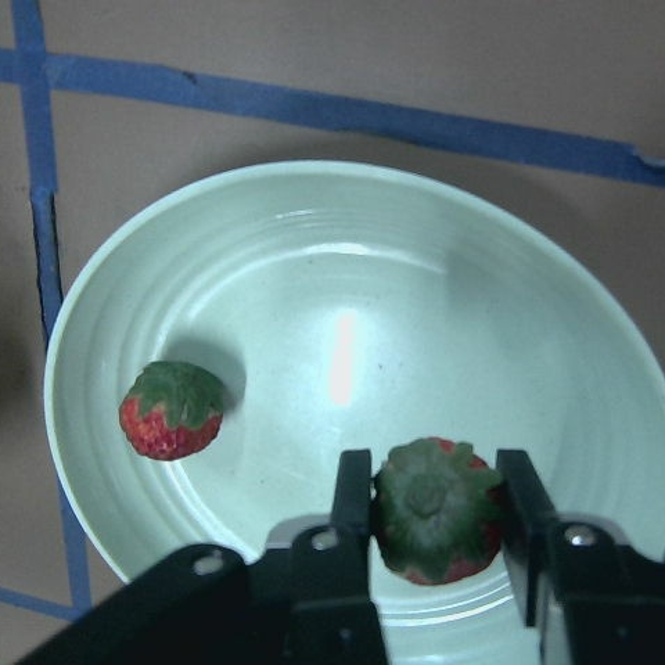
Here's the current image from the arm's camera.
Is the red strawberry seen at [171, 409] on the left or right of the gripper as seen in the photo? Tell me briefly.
Left.
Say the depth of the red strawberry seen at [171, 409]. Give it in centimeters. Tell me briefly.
Maybe 20 cm.
